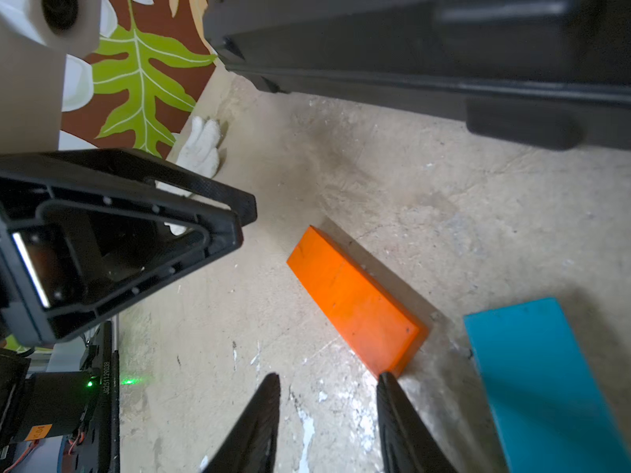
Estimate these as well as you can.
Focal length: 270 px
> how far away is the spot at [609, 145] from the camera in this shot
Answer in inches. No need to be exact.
Its depth is about 3 in.
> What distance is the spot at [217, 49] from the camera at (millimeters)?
Around 249 mm.
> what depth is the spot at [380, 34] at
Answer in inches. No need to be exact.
4 in or so.
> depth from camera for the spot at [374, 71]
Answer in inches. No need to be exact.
About 5 in.
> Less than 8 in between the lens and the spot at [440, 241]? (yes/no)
Yes.
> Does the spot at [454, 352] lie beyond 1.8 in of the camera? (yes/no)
Yes.
